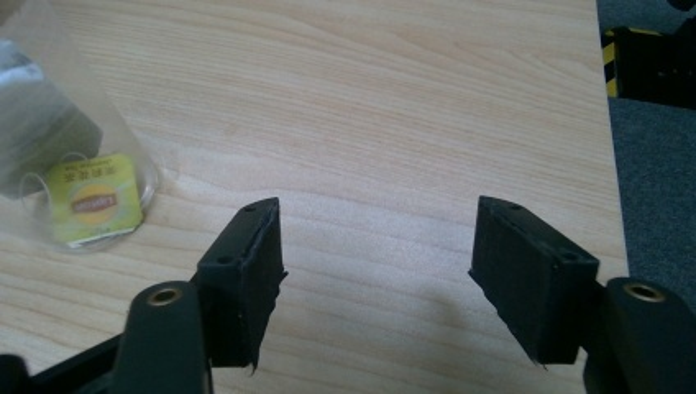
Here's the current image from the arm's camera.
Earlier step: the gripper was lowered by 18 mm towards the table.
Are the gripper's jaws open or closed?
Open, with nothing between them
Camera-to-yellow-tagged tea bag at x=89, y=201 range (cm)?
about 13.0 centimeters
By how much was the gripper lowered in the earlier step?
18 mm
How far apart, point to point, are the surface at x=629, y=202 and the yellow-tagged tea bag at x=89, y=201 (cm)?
about 107.8 centimeters
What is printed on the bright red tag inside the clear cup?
The tag is yellow-green, not red; it has a logo and some writing.
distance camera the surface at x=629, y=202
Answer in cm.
about 86.8 centimeters
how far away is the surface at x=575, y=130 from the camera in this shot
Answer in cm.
about 15.5 centimeters
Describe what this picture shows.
An open black two-fingered gripper is over a light wood-grain table, with a clear plastic cup holding a tea bag and its tag at the left.
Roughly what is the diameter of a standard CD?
About 12 cm
